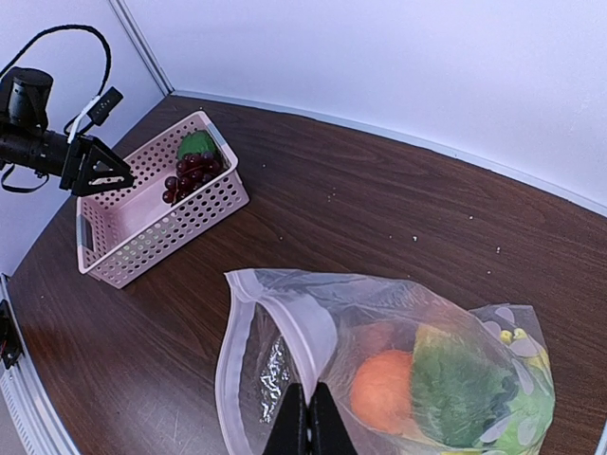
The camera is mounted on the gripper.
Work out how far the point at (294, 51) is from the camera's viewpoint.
about 507 mm
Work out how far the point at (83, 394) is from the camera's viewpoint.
about 368 mm
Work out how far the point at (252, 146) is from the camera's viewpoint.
about 576 mm
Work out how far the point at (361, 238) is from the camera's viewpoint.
about 418 mm
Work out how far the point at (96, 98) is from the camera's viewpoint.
about 335 mm
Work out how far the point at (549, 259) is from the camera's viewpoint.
about 335 mm
